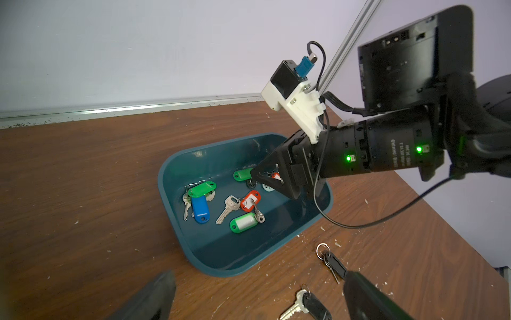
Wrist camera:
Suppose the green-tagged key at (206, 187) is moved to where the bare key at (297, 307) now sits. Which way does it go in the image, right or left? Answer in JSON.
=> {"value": "right"}
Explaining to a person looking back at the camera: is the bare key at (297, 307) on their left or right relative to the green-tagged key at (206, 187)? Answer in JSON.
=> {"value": "left"}
